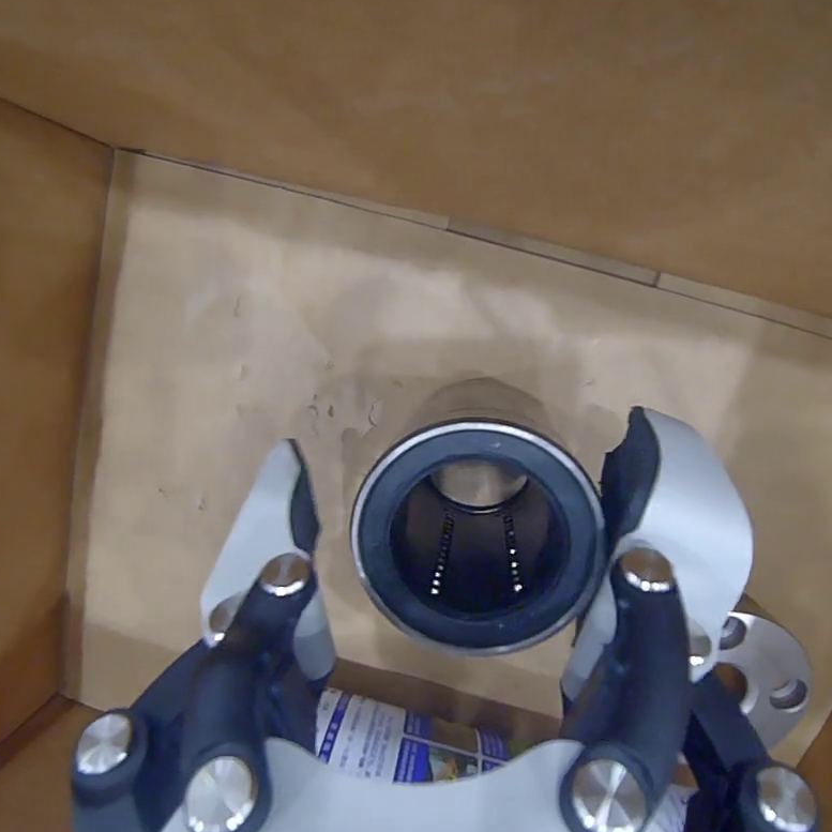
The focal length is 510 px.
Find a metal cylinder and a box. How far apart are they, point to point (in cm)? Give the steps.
Metal cylinder: at (479, 540), depth ≈ 12.8 cm
Box: at (518, 114), depth ≈ 6.7 cm
Offset in the image plane ≈ 6.9 cm
Depth offset = 12.8 - 6.7 = 6.1 cm
Total distance = √(offset in the image plane² + depth offset²) = √(6.9² + 6.1²) = 9.2 cm
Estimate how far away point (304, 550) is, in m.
0.101
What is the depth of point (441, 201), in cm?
13.0
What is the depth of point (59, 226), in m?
0.144
